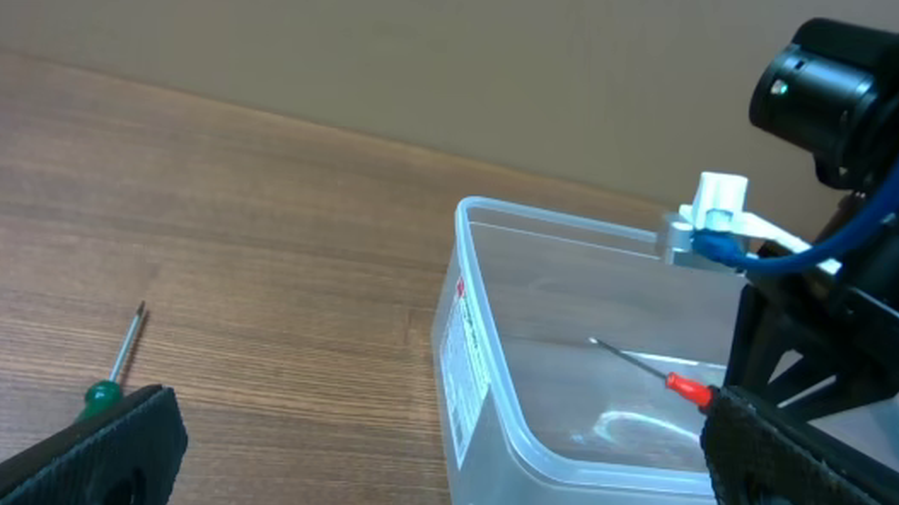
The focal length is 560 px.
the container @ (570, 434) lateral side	Right.
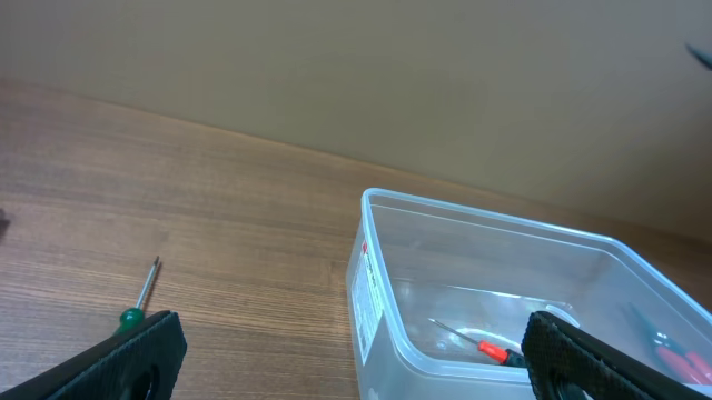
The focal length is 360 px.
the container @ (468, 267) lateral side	Right.
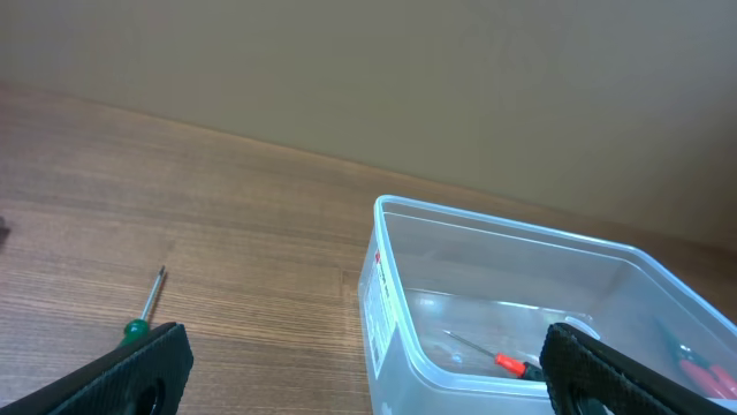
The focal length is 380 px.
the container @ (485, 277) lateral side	Right.
